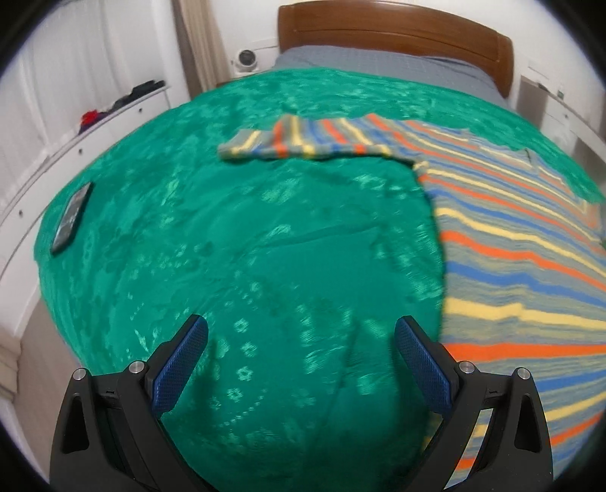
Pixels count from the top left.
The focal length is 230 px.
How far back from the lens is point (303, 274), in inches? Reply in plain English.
From the viewpoint of this photo, point (303, 274) is 6 inches away.
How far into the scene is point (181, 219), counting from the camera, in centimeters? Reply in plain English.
The distance between the lens and point (181, 219) is 18 centimeters.
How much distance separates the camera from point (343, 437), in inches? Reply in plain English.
Looking through the camera, point (343, 437) is about 3 inches away.
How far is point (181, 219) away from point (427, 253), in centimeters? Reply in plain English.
A straight line from point (181, 219) to point (427, 253) would be 20 centimeters long.
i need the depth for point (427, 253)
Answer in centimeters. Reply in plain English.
From the viewpoint of this photo, point (427, 253) is 14 centimeters away.
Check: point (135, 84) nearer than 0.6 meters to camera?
No.
